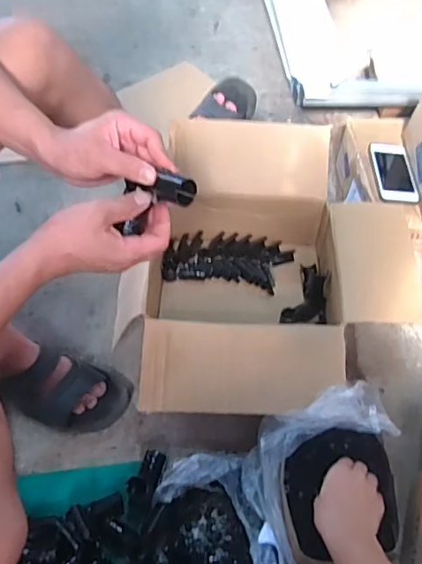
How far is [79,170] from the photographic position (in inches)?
22.96

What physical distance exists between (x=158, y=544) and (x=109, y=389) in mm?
248

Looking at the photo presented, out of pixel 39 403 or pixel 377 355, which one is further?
pixel 377 355

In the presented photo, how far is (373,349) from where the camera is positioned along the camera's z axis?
941mm

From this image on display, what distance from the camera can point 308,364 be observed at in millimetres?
761

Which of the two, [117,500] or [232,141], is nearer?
[117,500]

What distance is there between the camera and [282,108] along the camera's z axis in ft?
4.469

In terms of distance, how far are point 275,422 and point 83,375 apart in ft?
1.038

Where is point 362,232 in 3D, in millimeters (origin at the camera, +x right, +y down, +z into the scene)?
(256, -82, 867)

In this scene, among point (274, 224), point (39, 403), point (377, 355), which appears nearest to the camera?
point (39, 403)

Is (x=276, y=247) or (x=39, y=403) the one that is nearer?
(x=39, y=403)

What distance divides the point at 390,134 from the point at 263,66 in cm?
52.0

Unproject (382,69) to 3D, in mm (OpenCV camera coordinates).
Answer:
(420, -516, 1247)

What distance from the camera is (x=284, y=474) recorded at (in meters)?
0.731

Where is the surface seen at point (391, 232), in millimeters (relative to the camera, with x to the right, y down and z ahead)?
(303, -83, 860)

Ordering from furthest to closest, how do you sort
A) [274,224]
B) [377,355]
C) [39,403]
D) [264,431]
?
1. [274,224]
2. [377,355]
3. [39,403]
4. [264,431]

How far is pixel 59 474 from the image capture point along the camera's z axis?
32.34 inches

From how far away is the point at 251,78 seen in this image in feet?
4.667

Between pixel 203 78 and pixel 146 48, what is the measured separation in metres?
0.238

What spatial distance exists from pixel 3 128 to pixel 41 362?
1.237 ft

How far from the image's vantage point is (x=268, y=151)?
0.953m

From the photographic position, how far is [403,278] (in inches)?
33.25

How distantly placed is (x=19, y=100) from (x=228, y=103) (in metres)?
0.506
